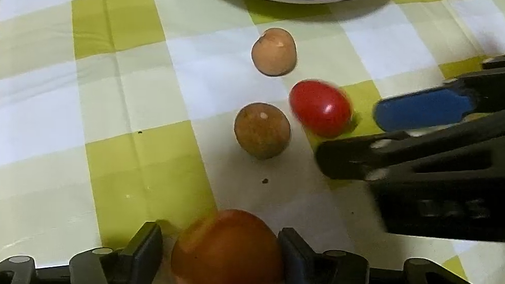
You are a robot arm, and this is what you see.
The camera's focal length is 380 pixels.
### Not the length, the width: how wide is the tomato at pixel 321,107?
Roughly 0.033m.

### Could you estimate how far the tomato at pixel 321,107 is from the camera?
Roughly 0.177m.

